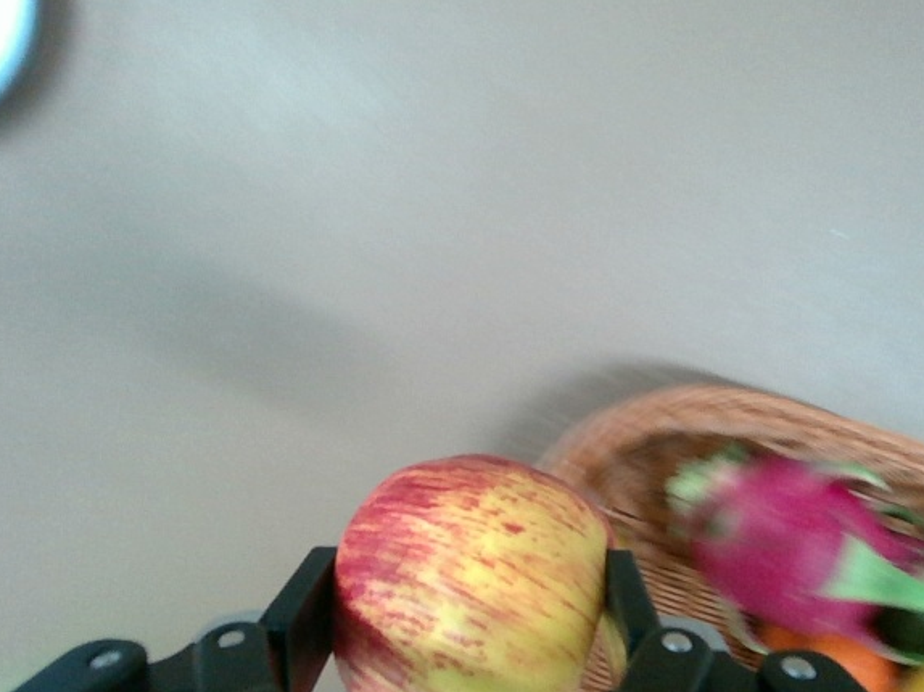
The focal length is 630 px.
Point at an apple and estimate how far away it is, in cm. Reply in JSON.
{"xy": [470, 565], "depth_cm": 12.3}
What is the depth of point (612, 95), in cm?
40.4
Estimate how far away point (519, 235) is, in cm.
42.1
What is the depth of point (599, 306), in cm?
42.7
